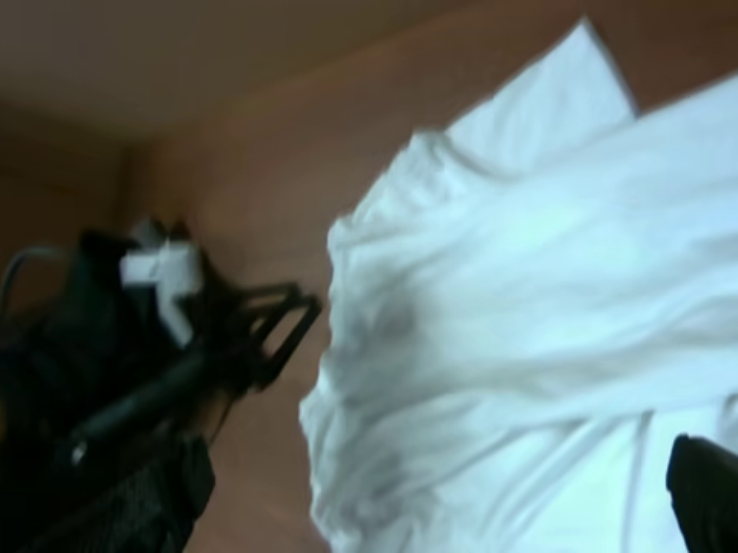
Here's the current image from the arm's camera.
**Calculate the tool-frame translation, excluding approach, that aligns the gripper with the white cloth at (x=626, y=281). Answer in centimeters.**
13.1 centimeters to the right, 8.0 centimeters down

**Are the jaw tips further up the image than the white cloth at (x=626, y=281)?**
no

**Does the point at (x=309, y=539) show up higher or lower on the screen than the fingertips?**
lower

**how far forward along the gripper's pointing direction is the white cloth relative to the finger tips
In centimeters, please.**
24.8 centimeters

